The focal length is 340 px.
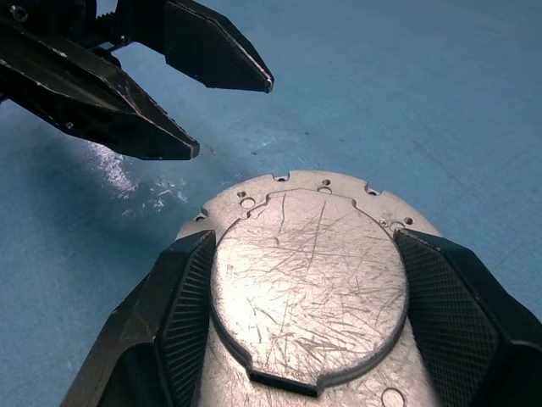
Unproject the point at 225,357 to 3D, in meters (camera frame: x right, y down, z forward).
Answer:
(-0.010, 0.038, 0.084)

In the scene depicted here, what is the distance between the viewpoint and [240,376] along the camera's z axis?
3.15 inches

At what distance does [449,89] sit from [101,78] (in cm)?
21.8

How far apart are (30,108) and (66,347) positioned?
8.4cm

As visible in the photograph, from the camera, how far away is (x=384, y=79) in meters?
0.235

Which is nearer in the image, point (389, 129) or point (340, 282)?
point (340, 282)

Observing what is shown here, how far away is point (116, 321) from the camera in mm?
64

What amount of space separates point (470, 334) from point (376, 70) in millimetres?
217

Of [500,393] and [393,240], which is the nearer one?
[500,393]

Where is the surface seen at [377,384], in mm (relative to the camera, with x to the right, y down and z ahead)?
(26, 42, 78)

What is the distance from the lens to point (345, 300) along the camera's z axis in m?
0.088

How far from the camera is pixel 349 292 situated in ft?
0.294

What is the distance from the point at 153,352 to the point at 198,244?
3.4cm

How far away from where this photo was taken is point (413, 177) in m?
0.177

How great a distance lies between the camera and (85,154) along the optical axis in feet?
0.641

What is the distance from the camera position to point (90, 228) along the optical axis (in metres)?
0.159

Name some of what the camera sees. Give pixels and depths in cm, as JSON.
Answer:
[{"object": "scratched lid", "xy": [310, 280], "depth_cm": 9.2}]

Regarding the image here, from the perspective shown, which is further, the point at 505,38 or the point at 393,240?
the point at 505,38
